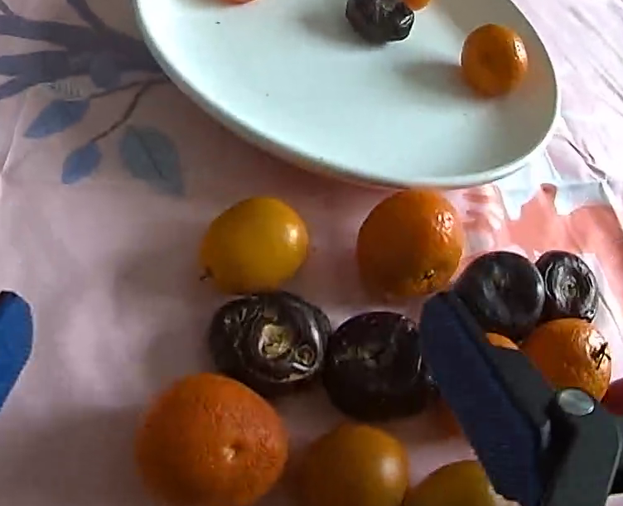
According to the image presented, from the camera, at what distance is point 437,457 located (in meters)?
0.18

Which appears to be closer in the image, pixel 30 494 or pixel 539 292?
pixel 30 494

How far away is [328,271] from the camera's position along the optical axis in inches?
8.37

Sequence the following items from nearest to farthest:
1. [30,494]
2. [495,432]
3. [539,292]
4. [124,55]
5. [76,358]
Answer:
[495,432] → [30,494] → [76,358] → [539,292] → [124,55]

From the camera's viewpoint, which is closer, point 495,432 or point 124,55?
point 495,432

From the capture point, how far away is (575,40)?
1.198ft

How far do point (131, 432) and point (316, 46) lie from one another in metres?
0.22

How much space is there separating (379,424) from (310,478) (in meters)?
0.04

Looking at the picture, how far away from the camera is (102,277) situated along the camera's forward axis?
18.7 cm

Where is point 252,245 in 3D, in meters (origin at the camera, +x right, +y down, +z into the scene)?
(-0.021, -0.003, 0.181)

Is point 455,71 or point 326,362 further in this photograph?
point 455,71

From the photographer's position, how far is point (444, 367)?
11.1 cm

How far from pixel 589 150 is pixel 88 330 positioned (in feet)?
1.00

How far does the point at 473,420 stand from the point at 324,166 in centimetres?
12.5

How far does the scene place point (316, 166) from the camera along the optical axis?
19.7 centimetres

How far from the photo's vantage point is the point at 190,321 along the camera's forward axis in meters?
0.19

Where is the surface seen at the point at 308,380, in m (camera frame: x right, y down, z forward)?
(0.000, 0.045, 0.174)

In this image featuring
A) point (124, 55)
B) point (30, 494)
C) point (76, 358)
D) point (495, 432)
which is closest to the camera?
point (495, 432)

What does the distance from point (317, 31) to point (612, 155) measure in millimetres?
217

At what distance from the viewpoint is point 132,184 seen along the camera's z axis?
0.21m

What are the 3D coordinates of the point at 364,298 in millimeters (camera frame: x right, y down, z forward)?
(22, 19, 210)

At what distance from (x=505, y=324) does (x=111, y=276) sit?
0.522 ft

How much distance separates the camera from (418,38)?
0.987 ft
